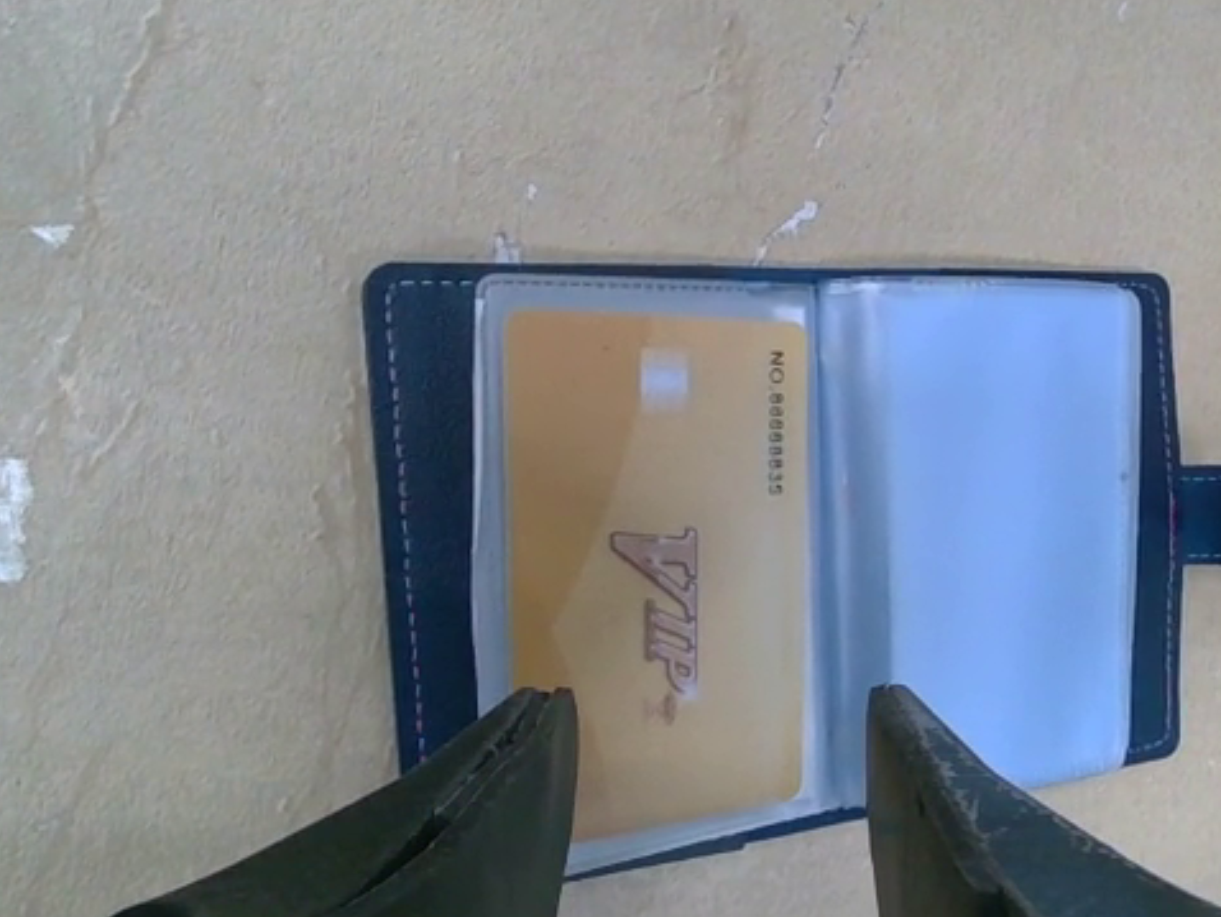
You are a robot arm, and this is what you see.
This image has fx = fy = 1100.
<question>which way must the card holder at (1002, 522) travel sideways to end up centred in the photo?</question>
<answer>left</answer>
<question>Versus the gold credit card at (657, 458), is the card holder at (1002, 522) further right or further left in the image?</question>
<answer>right</answer>
